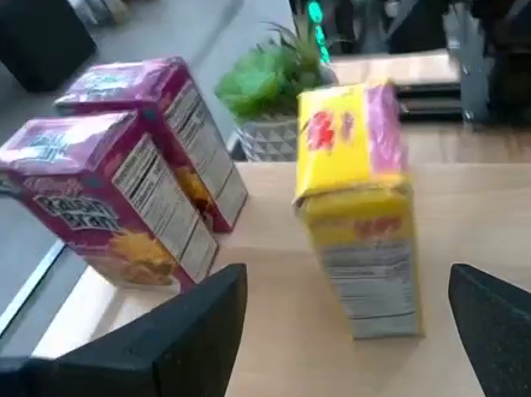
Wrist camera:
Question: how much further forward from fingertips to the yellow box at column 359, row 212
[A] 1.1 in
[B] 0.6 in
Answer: [A]

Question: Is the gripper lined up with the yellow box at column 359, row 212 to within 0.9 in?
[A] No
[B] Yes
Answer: [B]

